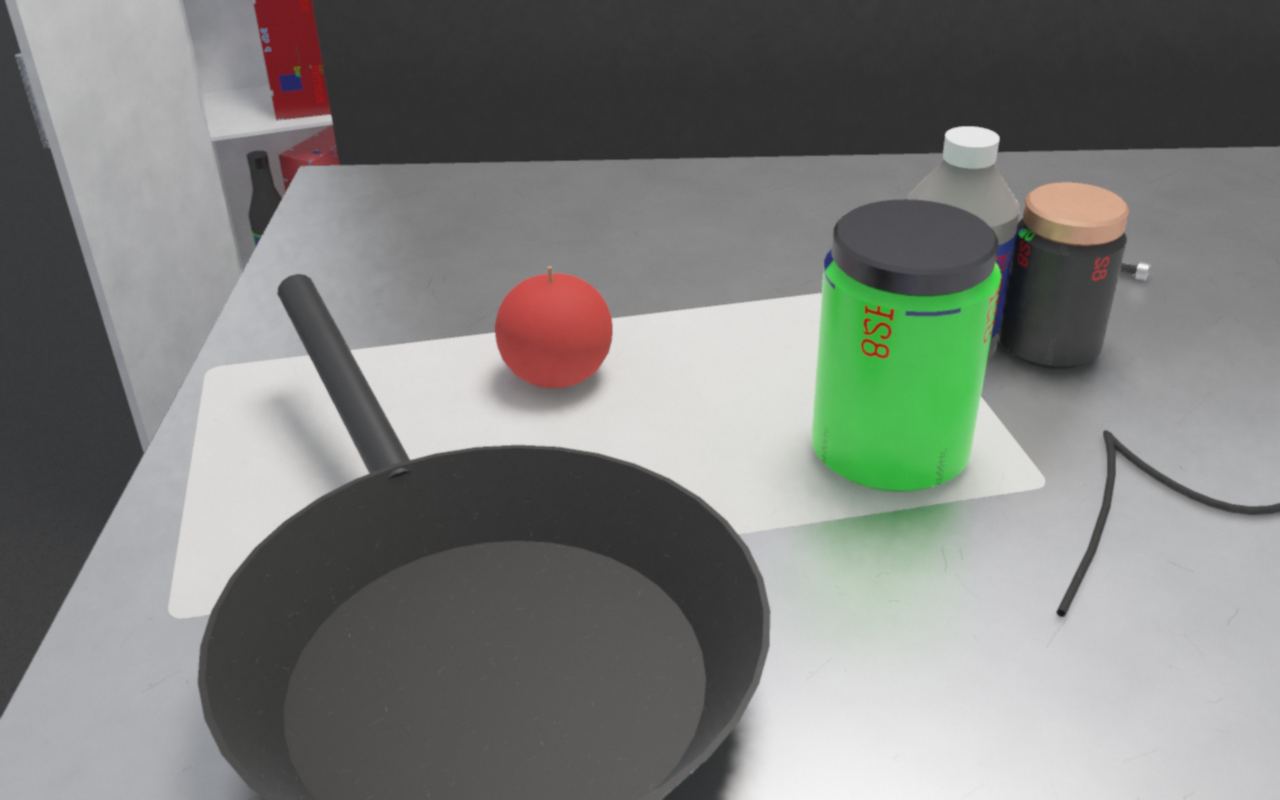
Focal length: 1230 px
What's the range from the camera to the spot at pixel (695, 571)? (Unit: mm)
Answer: 579
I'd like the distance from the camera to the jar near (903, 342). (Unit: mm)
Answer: 600
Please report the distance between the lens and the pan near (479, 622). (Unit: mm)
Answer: 578
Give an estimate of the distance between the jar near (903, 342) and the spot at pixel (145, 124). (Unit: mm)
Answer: 1276
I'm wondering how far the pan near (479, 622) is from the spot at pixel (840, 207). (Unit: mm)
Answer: 504
